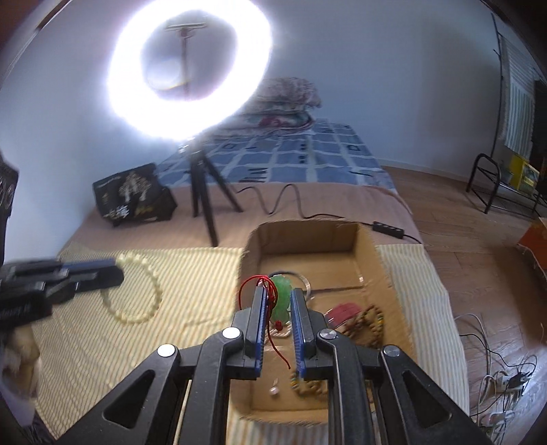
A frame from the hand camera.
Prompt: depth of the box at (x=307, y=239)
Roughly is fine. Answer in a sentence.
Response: From the lens, the box at (x=307, y=239) is about 33 centimetres away.

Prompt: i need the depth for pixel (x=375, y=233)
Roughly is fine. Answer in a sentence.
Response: Seen from the camera, pixel (x=375, y=233) lies at a depth of 38 centimetres.

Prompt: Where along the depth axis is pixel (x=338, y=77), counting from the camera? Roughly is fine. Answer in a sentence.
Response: From where the picture was taken, pixel (x=338, y=77) is about 110 centimetres away.

